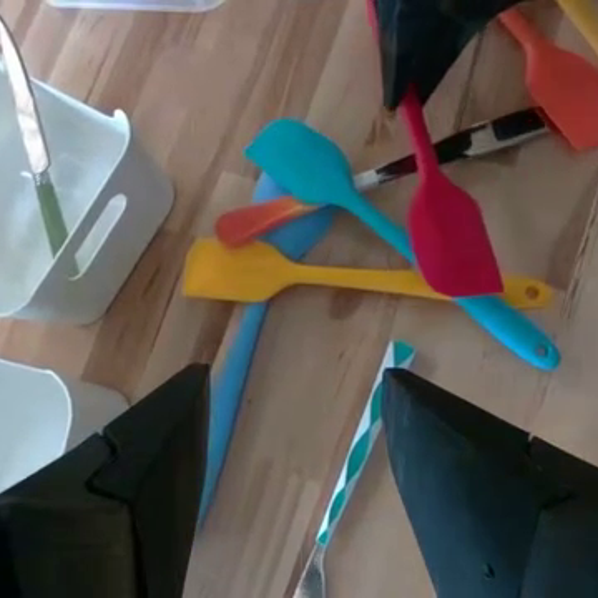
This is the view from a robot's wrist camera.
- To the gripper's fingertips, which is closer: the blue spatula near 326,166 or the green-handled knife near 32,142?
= blue spatula
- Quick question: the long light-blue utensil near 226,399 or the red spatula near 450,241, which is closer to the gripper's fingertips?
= red spatula
